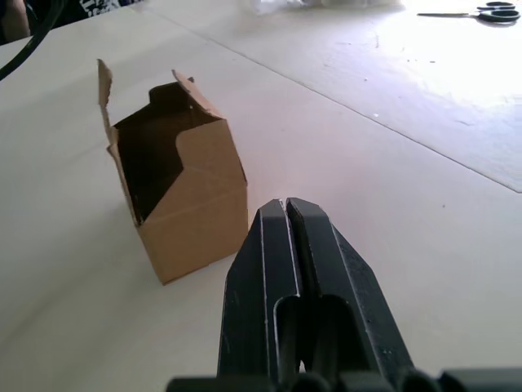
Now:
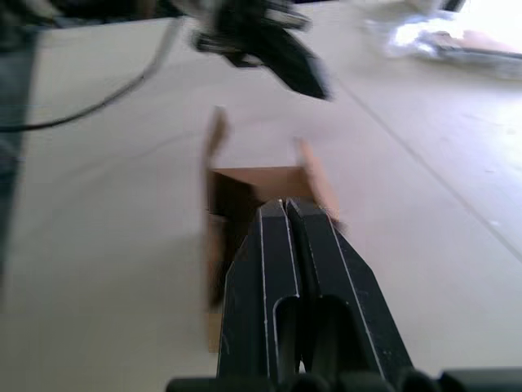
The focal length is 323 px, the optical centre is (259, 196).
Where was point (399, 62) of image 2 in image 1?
[273, 16]
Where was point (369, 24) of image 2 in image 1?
out of view
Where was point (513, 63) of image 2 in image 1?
out of view
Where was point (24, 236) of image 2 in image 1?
out of view
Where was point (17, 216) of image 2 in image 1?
out of view
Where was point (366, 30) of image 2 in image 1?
out of view
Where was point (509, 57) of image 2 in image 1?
out of view
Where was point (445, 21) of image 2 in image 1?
out of view
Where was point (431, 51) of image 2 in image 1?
out of view
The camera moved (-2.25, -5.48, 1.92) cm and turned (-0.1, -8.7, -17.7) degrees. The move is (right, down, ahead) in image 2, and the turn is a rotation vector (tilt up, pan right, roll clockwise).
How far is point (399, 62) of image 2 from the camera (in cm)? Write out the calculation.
Match in image 1: (273, 16)
Lens distortion: small
Without the rotation = (273, 16) rotated by (0.1, 8.7, 17.7) degrees = (379, 30)
Parallax in y = 30 - 62 = -32 px
Pixels from centre = 30 - 196 = -166 px
Depth = (focal length * move down - pixels from centre * move ahead) / parallax = (323 * (-5.48) - (-166) * 1.92) / (-32) = (-1770.04 - (-318.72)) / (-32) = -1451.32 / (-32) = 45.4 cm
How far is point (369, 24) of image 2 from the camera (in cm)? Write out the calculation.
Match in image 1: out of view, so can't triangulate
Depth: about 53.5 cm
